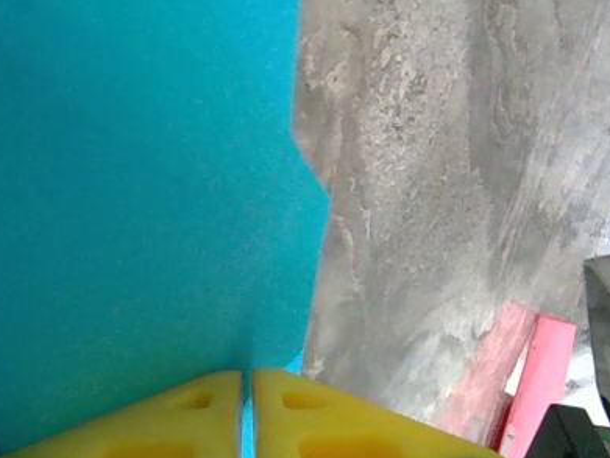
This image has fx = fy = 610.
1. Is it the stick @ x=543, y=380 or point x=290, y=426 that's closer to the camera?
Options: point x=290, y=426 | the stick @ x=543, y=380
point x=290, y=426
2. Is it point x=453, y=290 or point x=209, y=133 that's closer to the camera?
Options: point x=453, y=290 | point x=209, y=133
point x=209, y=133
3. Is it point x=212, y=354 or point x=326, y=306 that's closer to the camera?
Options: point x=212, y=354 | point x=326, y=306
point x=212, y=354
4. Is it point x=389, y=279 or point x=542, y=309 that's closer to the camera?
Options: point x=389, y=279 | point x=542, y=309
point x=389, y=279
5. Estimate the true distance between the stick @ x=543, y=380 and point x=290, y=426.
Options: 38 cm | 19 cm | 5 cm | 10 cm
38 cm
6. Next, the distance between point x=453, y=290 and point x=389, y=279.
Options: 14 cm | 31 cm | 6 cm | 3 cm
6 cm
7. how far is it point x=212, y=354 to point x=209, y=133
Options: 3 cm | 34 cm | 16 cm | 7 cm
3 cm
